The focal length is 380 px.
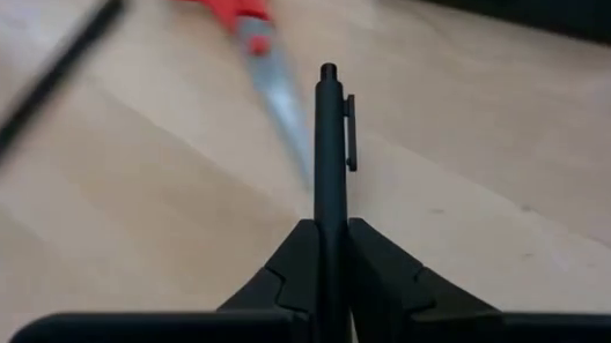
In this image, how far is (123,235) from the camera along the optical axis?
0.157 meters

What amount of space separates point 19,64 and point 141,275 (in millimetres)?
181

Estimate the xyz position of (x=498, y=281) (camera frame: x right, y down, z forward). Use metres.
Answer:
(0.061, 0.035, 0.121)

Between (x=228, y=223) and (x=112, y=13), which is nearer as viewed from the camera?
(x=228, y=223)

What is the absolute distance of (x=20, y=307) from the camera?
0.495ft

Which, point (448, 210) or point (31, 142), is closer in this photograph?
point (448, 210)

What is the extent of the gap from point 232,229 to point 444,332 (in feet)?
0.366

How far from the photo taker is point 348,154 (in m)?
0.135

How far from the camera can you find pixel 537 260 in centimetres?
12.2

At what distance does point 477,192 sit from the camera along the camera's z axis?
0.136 m

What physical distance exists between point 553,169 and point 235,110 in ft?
0.428

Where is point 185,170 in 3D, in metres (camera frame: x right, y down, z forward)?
(-0.054, -0.001, 0.166)

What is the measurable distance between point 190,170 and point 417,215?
0.097 metres

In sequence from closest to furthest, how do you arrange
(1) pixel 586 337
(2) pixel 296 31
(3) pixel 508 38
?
(1) pixel 586 337
(3) pixel 508 38
(2) pixel 296 31

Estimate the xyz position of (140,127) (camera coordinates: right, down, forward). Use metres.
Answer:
(-0.082, -0.022, 0.183)

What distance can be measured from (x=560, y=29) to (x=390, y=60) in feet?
0.221

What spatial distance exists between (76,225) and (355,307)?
138 mm

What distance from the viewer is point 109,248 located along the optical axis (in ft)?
0.510

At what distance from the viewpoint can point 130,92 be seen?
196 mm

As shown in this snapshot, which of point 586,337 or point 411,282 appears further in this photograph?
point 411,282

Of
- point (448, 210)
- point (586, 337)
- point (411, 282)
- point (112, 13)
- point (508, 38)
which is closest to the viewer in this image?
point (586, 337)

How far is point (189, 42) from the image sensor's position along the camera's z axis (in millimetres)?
205

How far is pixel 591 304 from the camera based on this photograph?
0.113m
